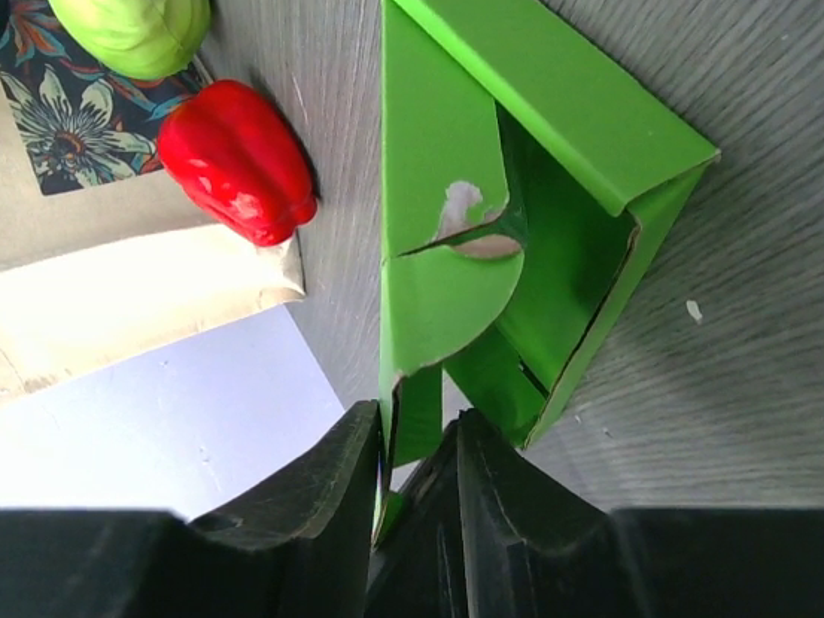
The fingertips would draw even with the box located at (546, 201) after a forward move of 2.6 cm.
Lining my fingers up with the box located at (546, 201) takes a sideways move of 2.9 cm to the right.
